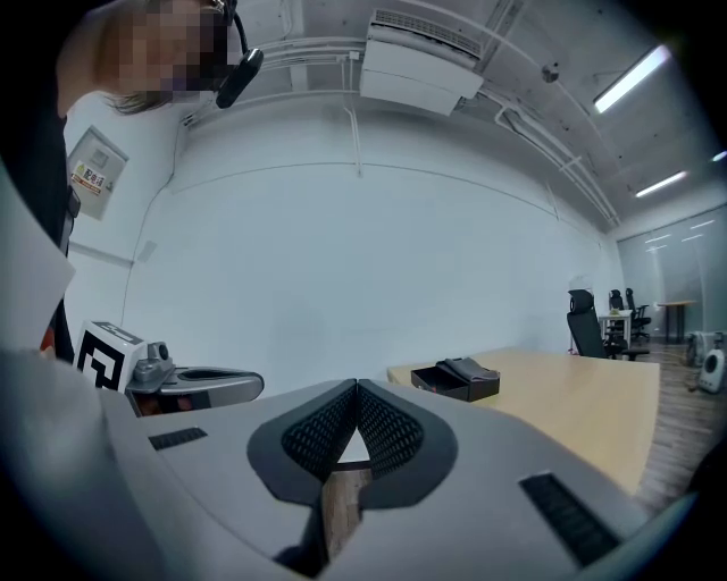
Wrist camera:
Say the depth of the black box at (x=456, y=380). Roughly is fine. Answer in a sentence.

It's 54 centimetres away.

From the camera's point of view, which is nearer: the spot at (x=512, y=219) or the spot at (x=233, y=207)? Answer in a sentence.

The spot at (x=233, y=207) is in front.

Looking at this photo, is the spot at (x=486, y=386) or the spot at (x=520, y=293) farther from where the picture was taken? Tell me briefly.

Farther: the spot at (x=520, y=293)

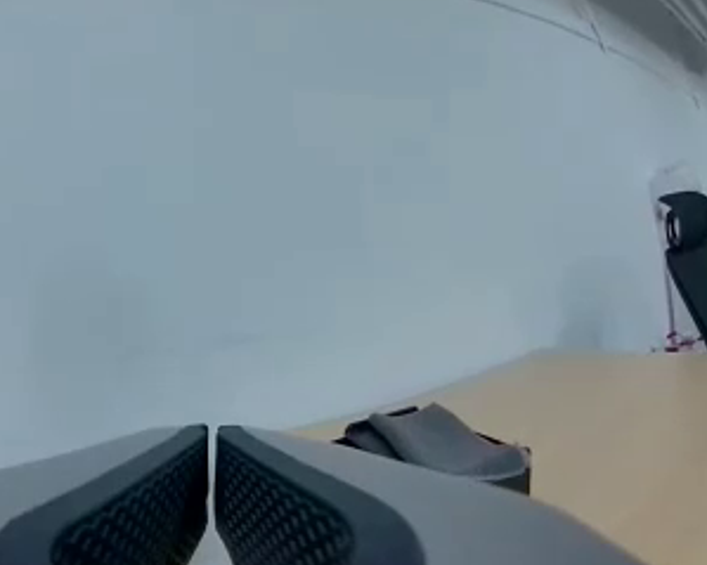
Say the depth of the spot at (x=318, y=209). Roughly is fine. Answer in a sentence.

It's 87 centimetres away.

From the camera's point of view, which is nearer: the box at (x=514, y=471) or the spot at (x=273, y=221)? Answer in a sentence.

The box at (x=514, y=471) is in front.

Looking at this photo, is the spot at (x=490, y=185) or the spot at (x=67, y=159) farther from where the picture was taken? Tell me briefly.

Farther: the spot at (x=490, y=185)

